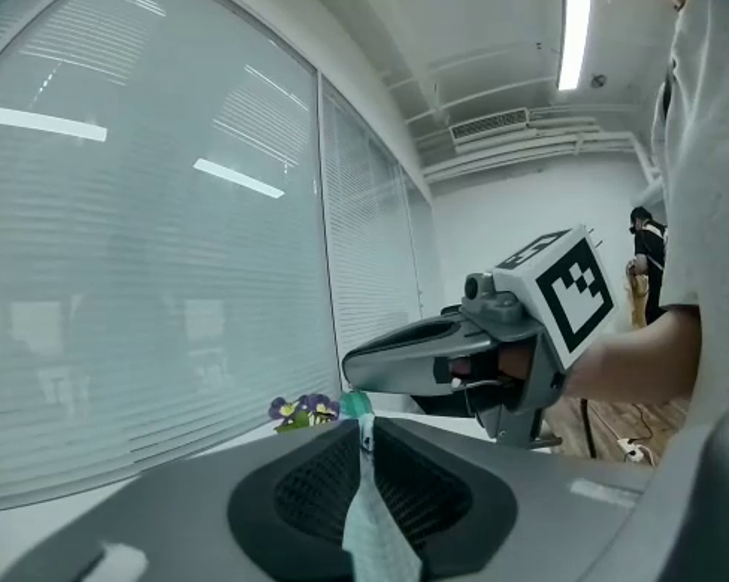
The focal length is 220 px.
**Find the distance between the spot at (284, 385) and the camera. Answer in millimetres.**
It's roughly 588 mm from the lens.

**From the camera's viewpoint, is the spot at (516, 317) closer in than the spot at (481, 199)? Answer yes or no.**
yes

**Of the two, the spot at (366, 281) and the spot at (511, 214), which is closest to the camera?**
Going with the spot at (366, 281).

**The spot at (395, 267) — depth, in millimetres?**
I'd say 1394 mm.

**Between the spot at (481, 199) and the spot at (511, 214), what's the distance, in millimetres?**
434 mm or so.

